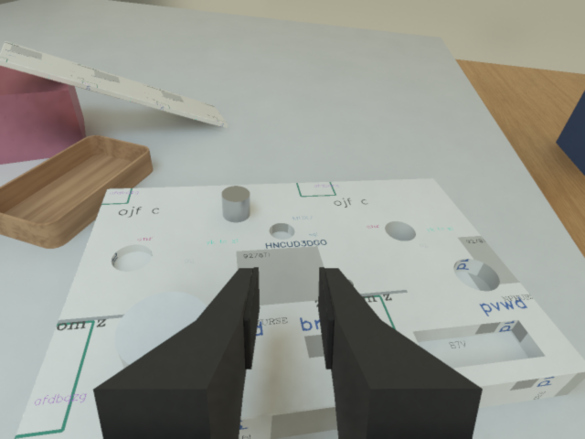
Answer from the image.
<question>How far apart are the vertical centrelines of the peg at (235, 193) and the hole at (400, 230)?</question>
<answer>9.2 cm</answer>
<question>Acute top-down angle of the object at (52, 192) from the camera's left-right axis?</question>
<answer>73 degrees</answer>
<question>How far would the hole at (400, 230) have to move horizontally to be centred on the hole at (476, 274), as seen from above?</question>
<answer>4.4 cm</answer>
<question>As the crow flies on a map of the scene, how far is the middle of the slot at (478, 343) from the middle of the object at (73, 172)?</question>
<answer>24.3 cm</answer>
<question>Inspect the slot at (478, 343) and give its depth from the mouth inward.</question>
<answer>0.9 cm</answer>
